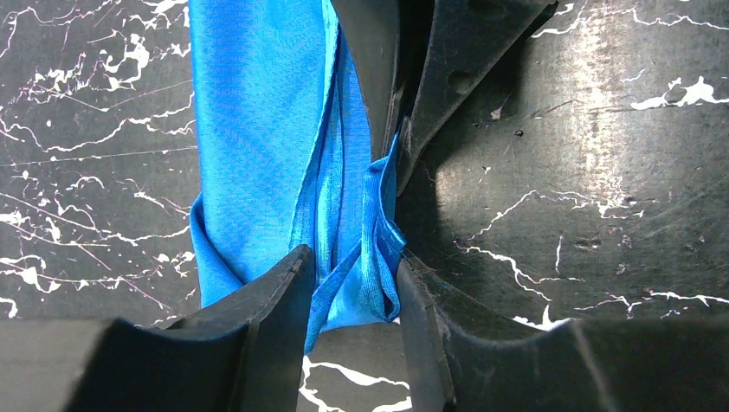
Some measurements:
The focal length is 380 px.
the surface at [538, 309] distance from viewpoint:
168mm
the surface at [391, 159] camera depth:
148mm
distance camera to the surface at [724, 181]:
145mm
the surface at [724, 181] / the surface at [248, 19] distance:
226mm
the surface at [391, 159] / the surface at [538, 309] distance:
96mm
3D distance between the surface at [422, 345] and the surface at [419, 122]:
76mm
